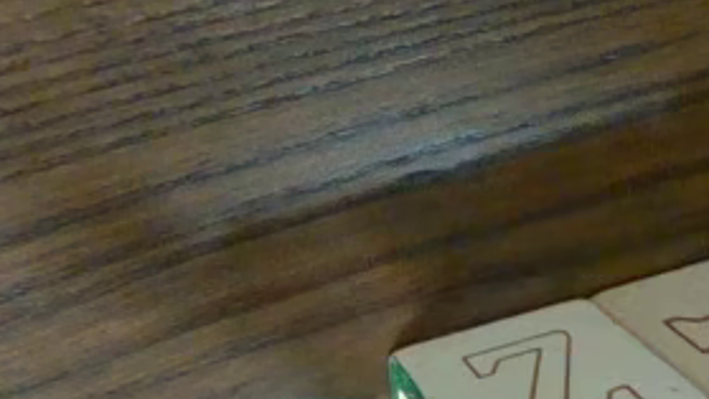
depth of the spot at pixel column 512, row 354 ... 10.4 centimetres.
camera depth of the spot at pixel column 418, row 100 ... 9.5 centimetres.
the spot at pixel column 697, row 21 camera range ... 10.6 centimetres.
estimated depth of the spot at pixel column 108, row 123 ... 8.4 centimetres.
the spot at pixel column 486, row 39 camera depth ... 9.6 centimetres.
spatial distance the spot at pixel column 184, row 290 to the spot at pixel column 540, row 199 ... 4.6 centimetres.
